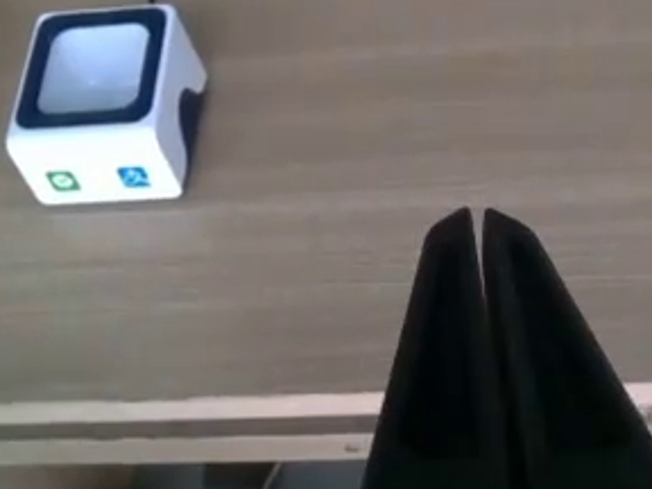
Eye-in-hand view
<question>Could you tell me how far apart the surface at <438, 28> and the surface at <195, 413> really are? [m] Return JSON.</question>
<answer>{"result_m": 0.312}</answer>
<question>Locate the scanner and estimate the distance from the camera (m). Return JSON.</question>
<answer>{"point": [100, 105], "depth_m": 0.460}</answer>
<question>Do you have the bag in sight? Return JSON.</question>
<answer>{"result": false}</answer>
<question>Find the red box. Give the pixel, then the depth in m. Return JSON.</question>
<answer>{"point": null, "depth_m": null}</answer>
